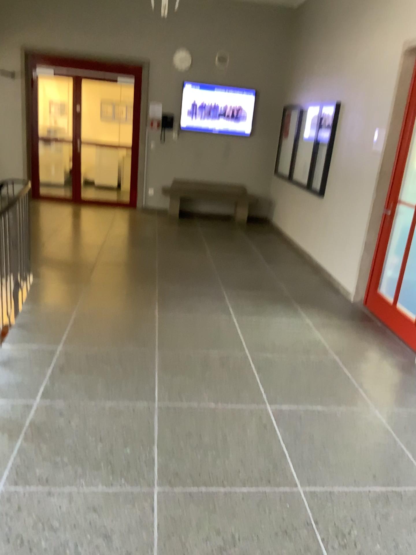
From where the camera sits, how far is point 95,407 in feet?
8.57

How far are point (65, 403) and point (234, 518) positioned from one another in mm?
1158

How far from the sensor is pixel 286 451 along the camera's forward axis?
2.42 meters

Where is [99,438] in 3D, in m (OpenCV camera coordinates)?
(-0.55, 0.85, 2.38)

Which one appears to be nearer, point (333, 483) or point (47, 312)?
point (333, 483)

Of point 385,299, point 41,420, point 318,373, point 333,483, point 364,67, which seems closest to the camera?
point 333,483

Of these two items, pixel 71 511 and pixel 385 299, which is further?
pixel 385 299

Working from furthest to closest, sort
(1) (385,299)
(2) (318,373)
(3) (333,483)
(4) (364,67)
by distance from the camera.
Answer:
1. (4) (364,67)
2. (1) (385,299)
3. (2) (318,373)
4. (3) (333,483)

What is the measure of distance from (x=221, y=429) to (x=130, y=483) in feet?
2.00

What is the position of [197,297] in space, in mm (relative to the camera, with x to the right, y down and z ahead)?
(-93, 238, 4324)

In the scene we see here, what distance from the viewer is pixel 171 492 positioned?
2.09 metres

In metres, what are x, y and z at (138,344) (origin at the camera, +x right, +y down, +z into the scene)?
(-0.49, 0.53, 3.35)

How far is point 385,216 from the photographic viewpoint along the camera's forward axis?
4465mm

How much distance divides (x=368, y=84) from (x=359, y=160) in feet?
2.43

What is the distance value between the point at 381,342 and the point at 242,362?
50.7 inches

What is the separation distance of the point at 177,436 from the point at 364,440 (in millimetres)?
1028

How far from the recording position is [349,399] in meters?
2.94

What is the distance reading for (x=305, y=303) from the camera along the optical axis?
14.6ft

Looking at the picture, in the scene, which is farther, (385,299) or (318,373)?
(385,299)

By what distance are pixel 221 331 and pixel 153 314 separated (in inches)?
23.5

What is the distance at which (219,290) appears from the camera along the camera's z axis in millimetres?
4539

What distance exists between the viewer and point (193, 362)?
3193 millimetres

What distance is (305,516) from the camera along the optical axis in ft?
6.68
